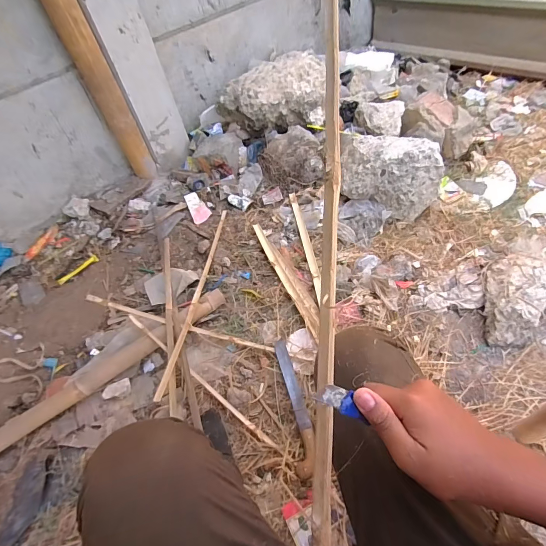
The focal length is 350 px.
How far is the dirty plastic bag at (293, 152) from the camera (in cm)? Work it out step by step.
Edge pixels: (262, 155), (323, 155)
Physical size ≈ 23.5 cm
Size in pixels = 323 - 262 = 61 px
Distance from the camera = focal length * physical size / size in pixels = 350 * 23.5 / 61 = 134.8 cm
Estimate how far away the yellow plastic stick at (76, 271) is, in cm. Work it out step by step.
Edge pixels: (57, 283), (97, 256)
Physical size ≈ 16.5 cm
Size in pixels = sqrt((97 - 57)^2 + (283 - 256)^2) = 48 px
Distance from the camera = focal length * physical size / size in pixels = 350 * 16.5 / 48 = 120.3 cm
